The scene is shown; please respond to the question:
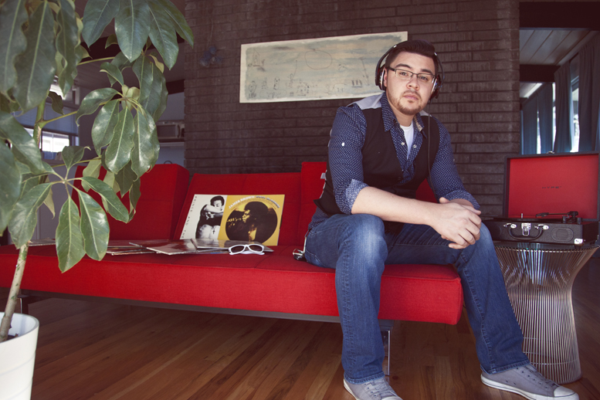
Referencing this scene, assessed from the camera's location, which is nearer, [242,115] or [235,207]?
[235,207]

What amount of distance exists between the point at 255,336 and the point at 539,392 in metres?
1.19

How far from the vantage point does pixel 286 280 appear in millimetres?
1482

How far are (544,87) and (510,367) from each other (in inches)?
298

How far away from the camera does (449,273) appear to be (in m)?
1.42

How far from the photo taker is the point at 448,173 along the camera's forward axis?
1.71 metres

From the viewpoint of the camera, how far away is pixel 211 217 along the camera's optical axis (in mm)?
2350

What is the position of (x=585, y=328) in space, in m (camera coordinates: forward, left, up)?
(2.09, -1.46, -0.66)

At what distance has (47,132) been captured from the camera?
8120 millimetres

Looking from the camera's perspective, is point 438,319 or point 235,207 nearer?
point 438,319

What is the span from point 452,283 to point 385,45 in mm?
2544

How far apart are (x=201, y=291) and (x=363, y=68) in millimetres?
2474

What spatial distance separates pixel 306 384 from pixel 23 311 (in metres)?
1.37

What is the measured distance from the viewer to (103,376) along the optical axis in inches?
57.1

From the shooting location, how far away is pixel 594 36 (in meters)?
5.05

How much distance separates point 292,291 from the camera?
4.85 ft

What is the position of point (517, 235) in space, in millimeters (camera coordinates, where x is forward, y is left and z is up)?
(1505, -803, -133)

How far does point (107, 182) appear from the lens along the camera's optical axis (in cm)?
106

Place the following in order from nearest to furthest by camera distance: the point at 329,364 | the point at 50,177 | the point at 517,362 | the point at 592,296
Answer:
the point at 517,362 < the point at 329,364 < the point at 592,296 < the point at 50,177

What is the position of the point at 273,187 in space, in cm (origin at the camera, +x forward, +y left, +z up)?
(242, 16, 8)

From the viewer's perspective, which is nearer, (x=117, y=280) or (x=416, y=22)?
(x=117, y=280)

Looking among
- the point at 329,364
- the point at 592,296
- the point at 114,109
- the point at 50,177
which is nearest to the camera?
the point at 114,109

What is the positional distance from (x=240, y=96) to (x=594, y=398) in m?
3.19
